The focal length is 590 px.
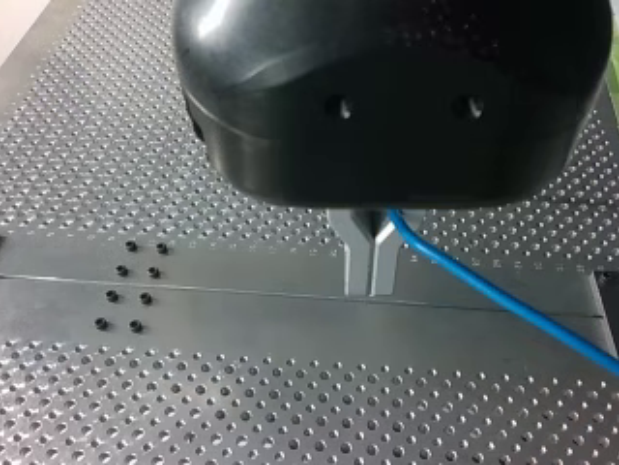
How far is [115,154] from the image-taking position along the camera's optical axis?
2.211 ft

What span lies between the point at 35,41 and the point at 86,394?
56.2cm

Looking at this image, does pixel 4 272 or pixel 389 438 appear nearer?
pixel 389 438

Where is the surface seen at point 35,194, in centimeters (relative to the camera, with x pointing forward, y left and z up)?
(63.0, 28.7, 3.9)

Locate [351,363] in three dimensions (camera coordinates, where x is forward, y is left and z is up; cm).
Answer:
(49.4, -3.5, -11.1)

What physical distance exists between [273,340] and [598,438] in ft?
0.891

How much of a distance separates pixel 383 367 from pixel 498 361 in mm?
98

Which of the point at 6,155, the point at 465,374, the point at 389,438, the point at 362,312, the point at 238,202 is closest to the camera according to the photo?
the point at 389,438

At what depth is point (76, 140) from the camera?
69.1cm

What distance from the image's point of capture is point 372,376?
1.597ft

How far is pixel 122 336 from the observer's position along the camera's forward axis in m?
0.512

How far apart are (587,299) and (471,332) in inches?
4.73

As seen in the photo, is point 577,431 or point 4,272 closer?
point 577,431

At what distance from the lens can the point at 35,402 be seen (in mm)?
471

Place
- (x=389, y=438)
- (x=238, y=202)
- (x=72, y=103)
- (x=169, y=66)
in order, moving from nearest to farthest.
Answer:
(x=389, y=438)
(x=238, y=202)
(x=72, y=103)
(x=169, y=66)

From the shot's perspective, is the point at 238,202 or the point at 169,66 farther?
the point at 169,66

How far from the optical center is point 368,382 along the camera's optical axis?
0.481 metres

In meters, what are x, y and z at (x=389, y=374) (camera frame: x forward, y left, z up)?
(0.486, -0.067, -0.119)

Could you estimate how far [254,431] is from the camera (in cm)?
45.7

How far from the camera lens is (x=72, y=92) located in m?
0.753

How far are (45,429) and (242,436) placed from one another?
0.151 metres

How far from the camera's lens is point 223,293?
0.543 metres

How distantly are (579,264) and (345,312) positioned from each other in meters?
0.237
